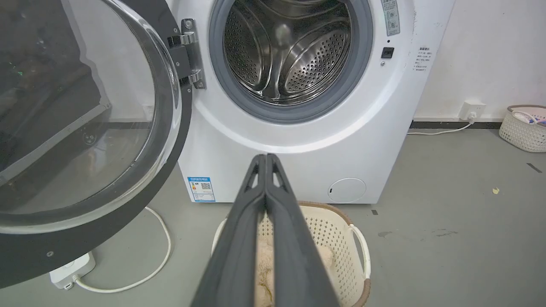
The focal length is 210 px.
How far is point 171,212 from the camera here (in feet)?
2.264

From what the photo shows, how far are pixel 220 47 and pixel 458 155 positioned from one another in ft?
3.576

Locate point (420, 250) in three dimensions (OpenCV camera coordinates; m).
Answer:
(0.422, 0.286, 0.567)

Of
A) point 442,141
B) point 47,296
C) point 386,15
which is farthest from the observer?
point 442,141

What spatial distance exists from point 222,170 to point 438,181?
0.815 m

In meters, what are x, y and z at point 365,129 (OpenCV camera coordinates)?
(0.235, -0.046, 0.511)

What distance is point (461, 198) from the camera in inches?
27.98

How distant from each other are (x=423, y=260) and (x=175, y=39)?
2.606ft

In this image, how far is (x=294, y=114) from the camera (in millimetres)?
519

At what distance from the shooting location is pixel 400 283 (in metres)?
0.500

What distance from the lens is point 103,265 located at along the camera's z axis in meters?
0.549

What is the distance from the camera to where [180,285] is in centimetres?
50.7

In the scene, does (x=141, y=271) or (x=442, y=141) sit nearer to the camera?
(x=141, y=271)

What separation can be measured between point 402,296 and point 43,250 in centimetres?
68.4

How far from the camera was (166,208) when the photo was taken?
0.706 m

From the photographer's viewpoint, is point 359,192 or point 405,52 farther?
point 359,192

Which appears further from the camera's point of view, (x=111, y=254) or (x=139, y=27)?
(x=111, y=254)

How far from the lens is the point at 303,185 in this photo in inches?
24.66

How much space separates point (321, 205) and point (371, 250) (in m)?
0.220

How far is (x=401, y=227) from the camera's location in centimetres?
63.0

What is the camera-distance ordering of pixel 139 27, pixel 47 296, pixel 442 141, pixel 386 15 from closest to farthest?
pixel 139 27 < pixel 386 15 < pixel 47 296 < pixel 442 141

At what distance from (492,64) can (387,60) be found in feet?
3.055

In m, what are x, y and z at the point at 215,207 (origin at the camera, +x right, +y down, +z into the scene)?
(-0.184, 0.200, 0.701)
